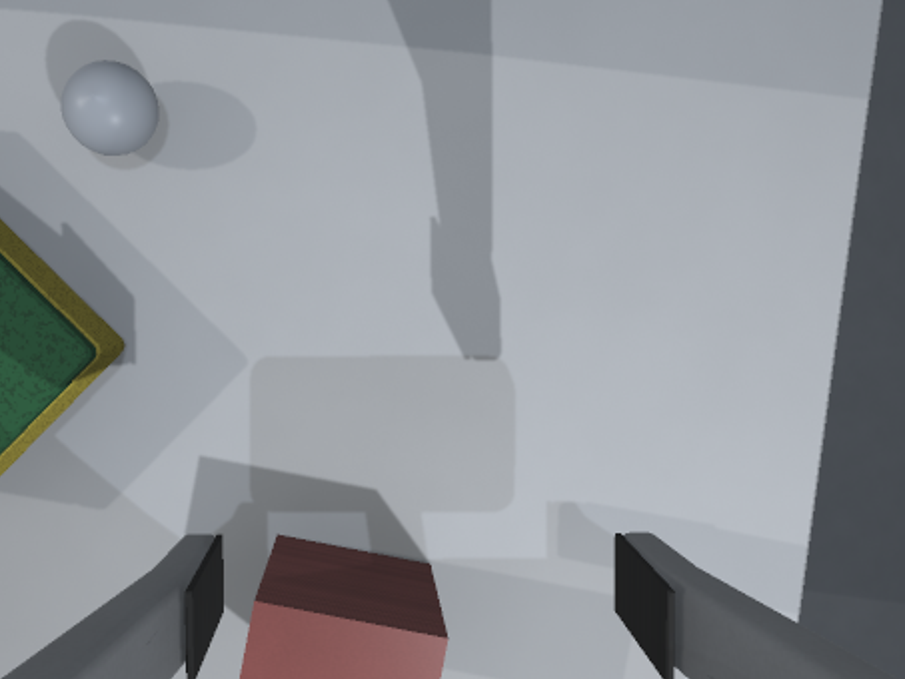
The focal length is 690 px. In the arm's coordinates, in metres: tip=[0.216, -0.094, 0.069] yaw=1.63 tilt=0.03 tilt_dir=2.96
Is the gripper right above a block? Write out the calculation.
Block: pixel (344, 650)
Where the gripper would land: (400, 477)
Offset right in the image ≈ -0.017 m
Offset up in the image ≈ -0.031 m
Image right, in the arm's axes = (cos(yaw), sin(yaw)) = (cos(1.63), sin(1.63)) = (-0.059, 0.998)
Image up, in the arm's axes = (-sin(yaw), cos(yaw)) = (-0.998, -0.059)
Move = offset right · image right + offset up · image up = -0.017 · (-0.059, 0.998) + (-0.031) · (-0.998, -0.059) = (0.032, -0.015) m
Goal = tip + move = (0.216, -0.094) + (0.032, -0.015) = (0.248, -0.109) m
Length of the move = √(0.032² + (-0.015)²) = 0.035 m
Lined up (within 0.02 m)? 0.035 ≥ 0.02, so no
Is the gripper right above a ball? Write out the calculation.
Ball: pixel (110, 108)
Where the gripper would land: (400, 477)
Offset right in the image ≈ -0.082 m
Offset up in the image ≈ 0.112 m
Image right, in the arm's axes = (cos(yaw), sin(yaw)) = (cos(1.63), sin(1.63)) = (-0.059, 0.998)
Image up, in the arm's axes = (-sin(yaw), cos(yaw)) = (-0.998, -0.059)
Move = offset right · image right + offset up · image up = -0.082 · (-0.059, 0.998) + 0.112 · (-0.998, -0.059) = (-0.107, -0.088) m
Goal = tip + move = (0.216, -0.094) + (-0.107, -0.088) = (0.109, -0.182) m
Length of the move = √((-0.107)² + (-0.088)²) = 0.139 m
Lined up (within 0.02 m)? 0.139 ≥ 0.02, so no
